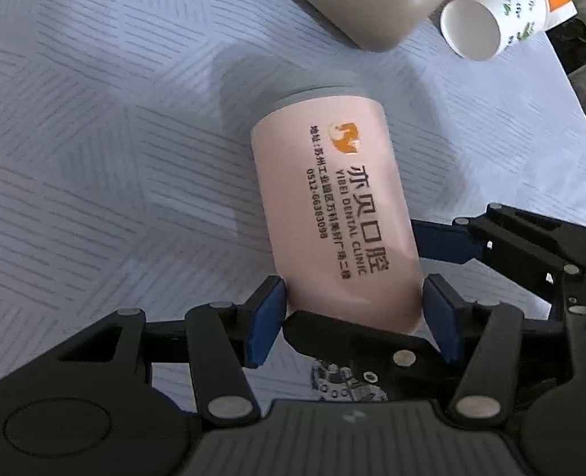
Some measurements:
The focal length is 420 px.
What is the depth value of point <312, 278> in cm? 14.7 centimeters
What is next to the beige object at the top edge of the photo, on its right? A white cup with a small colourful pattern is next to it.
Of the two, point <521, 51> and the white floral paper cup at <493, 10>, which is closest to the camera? the white floral paper cup at <493, 10>
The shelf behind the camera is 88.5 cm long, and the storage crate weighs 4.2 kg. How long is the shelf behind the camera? The shelf behind the camera is 88.5 cm long.
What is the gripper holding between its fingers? The gripper is holding a pink paper cup with dark printed text on it.
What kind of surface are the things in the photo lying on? They are lying on a greyish surface with a wood-grain pattern.
